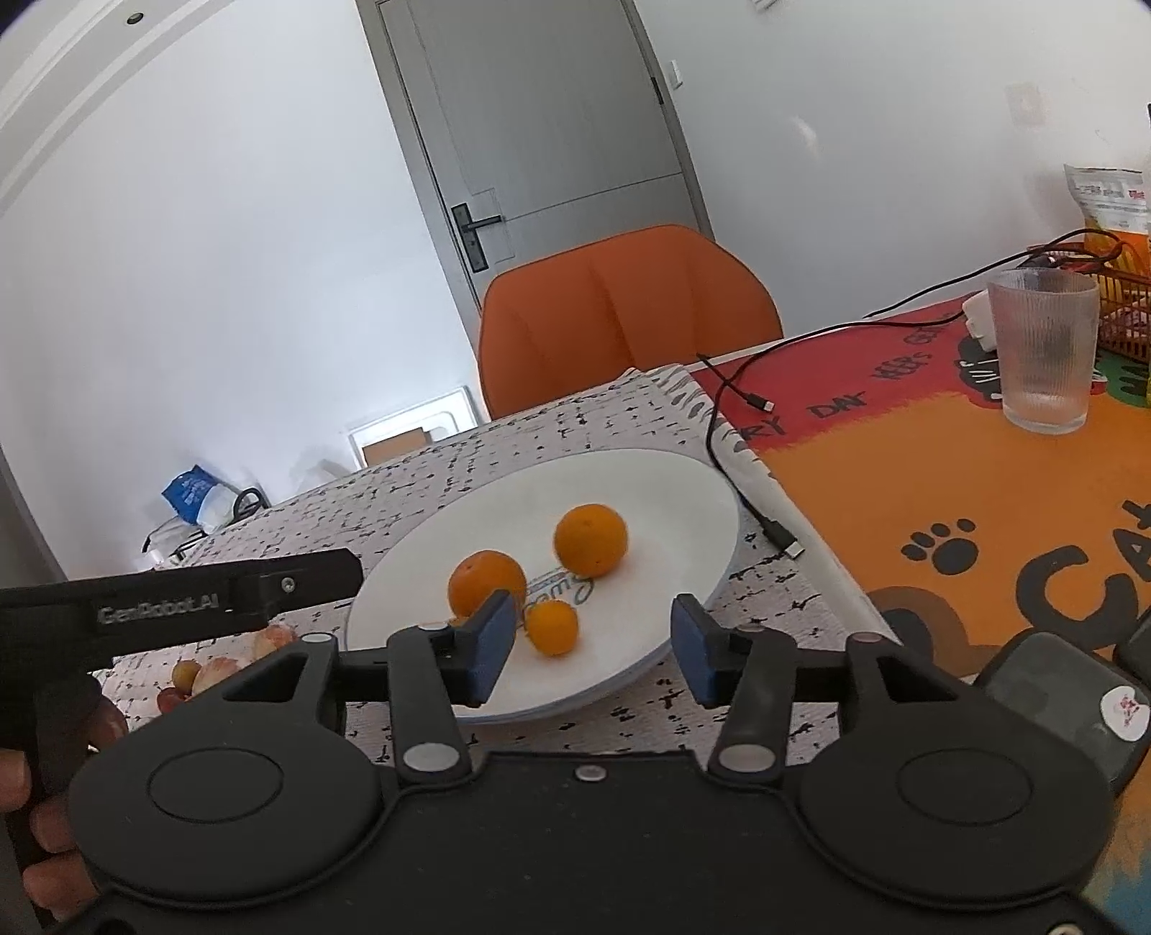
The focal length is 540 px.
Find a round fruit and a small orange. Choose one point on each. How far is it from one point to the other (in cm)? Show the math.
Round fruit: pixel (485, 572), depth ~ 25.2 cm
Small orange: pixel (549, 621), depth ~ 23.0 cm
Offset in the image plane ~ 3.7 cm
Depth offset = 25.2 - 23.0 = 2.2 cm
Straight-line distance = sqrt(offset in the image plane**2 + depth offset**2) = sqrt(3.7**2 + 2.2**2) = 4.3 cm
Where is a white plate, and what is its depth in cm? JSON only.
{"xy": [677, 508], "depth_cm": 28.4}
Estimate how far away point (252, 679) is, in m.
0.069
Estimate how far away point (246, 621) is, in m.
0.123
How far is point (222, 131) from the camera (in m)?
1.285
